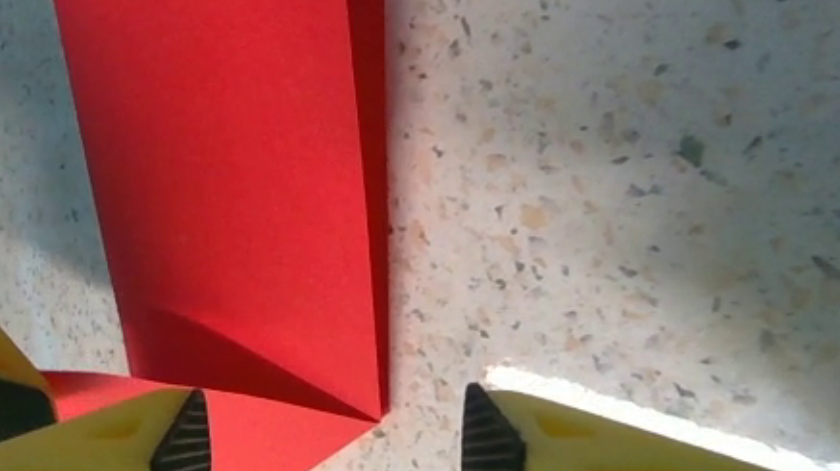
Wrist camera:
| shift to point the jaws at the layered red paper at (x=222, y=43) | Left: 2.4 cm, then up: 2.1 cm. |
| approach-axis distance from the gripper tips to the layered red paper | 8.5 cm. |
